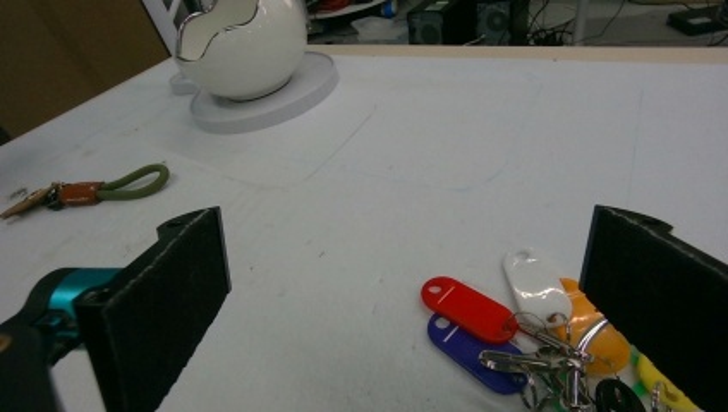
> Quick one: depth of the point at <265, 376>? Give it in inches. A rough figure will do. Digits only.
7
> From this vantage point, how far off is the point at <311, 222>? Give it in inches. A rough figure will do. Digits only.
10
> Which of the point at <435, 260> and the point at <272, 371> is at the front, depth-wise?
point at <272, 371>
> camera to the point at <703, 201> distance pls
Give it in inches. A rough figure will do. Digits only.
8
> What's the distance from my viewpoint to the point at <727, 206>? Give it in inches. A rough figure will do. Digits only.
8
